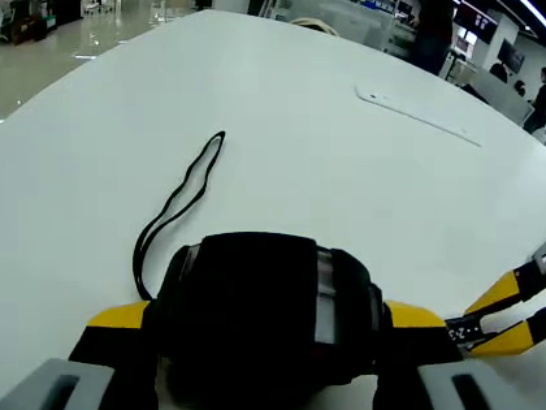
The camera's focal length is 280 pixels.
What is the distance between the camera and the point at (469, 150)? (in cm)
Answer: 41.9 centimetres.
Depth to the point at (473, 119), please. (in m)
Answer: 0.609 metres.
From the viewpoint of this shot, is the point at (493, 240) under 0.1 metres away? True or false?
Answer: False.
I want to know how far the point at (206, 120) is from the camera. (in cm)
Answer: 27.3 centimetres.
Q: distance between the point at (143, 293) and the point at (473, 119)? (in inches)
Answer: 33.5 inches.
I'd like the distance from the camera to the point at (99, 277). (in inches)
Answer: 5.4 inches.
